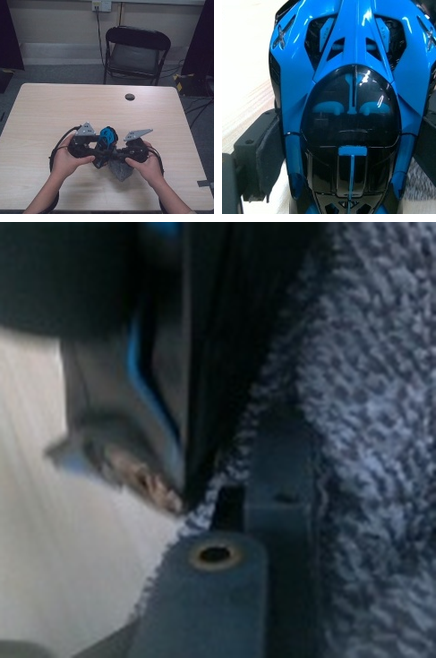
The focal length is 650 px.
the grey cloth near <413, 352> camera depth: 0.082 m
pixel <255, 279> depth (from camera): 0.080 m
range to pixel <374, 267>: 0.082 m
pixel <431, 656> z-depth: 0.071 m
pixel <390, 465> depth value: 0.080 m
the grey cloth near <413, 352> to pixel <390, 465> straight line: 0.015 m
